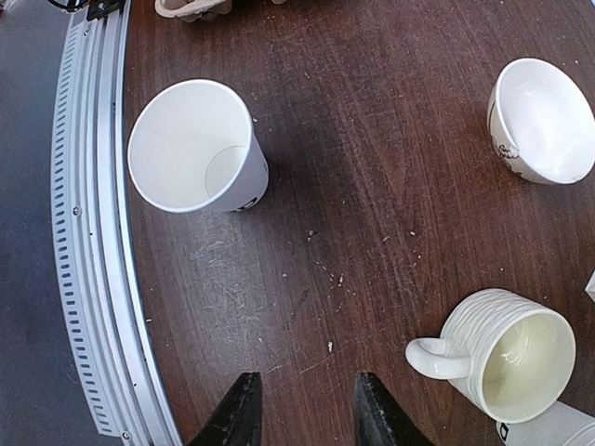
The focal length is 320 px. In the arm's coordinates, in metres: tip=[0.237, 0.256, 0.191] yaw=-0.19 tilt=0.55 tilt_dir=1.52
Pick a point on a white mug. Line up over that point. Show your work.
White mug: at (505, 348)
Spot straight below the gripper: (325, 308)
Offset right in the picture ≈ 0.173 m
Offset up in the picture ≈ -0.052 m
Picture right, in the arm's axes = (cos(yaw), sin(yaw)) = (cos(-0.19), sin(-0.19)) = (0.982, -0.189)
Picture up, in the arm's axes = (-sin(yaw), cos(yaw)) = (0.189, 0.982)
Move = offset right × picture right + offset up × picture up = 0.173 × (0.982, -0.189) + (-0.052) × (0.189, 0.982) = (0.160, -0.084) m
New position = tip + move = (0.237, 0.256) + (0.160, -0.084) = (0.397, 0.172) m
Length of the move = √(0.160² + (-0.084)²) = 0.181 m
Lined up before moving (within 0.02 m)? 0.181 ≥ 0.02, so no
